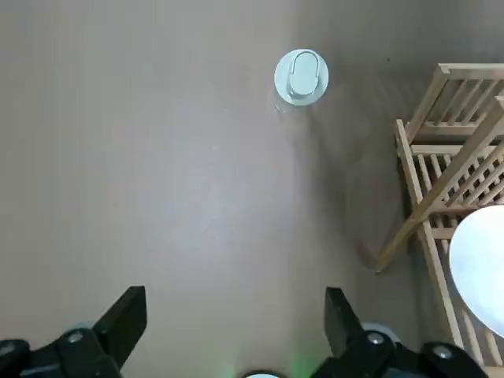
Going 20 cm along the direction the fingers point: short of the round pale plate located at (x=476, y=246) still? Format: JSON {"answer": true}
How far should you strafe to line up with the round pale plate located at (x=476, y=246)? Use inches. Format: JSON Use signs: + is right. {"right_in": 12.5}
